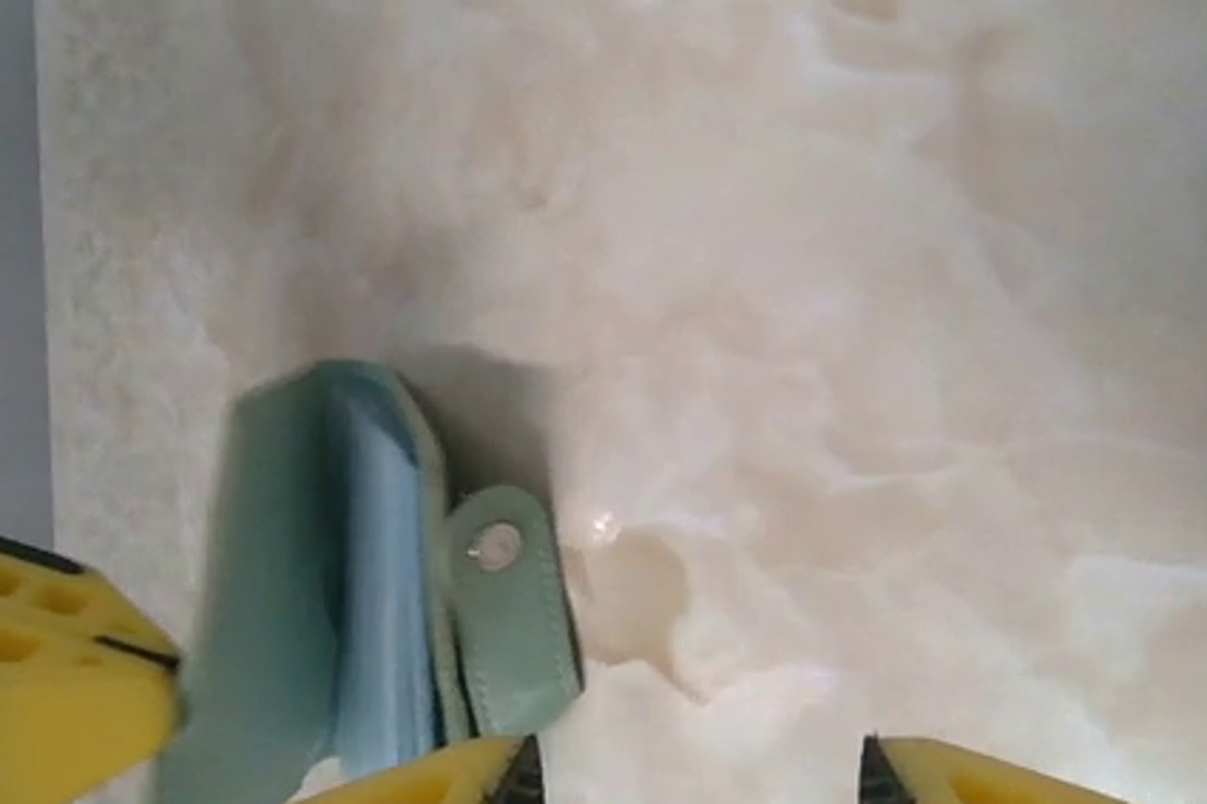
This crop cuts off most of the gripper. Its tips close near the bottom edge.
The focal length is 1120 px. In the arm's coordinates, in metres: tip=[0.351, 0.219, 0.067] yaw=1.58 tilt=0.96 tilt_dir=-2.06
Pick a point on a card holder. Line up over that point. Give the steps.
Card holder: at (313, 572)
Spot straight below the gripper: (1088, 658)
Error right in the image ≈ -0.155 m
Error up in the image ≈ -0.013 m (as if seen from straight overhead; perspective puts the point's pixel above the landing spot)
Image right, in the arm's axes = (cos(yaw), sin(yaw)) = (cos(1.58), sin(1.58)) = (-0.009, 1.000)
Image up, in the arm's axes = (-sin(yaw), cos(yaw)) = (-1.000, -0.009)
Move = error right * image right + error up * image up = -0.155 * (-0.009, 1.000) + (-0.013) * (-1.000, -0.009) = (0.014, -0.155) m
New position = tip + move = (0.351, 0.219) + (0.014, -0.155) = (0.365, 0.064) m
Distance to move = sqrt(0.014^2 + (-0.155)^2) = 0.156 m
Lined up already (within 0.02 m)? 0.156 >= 0.02, so no
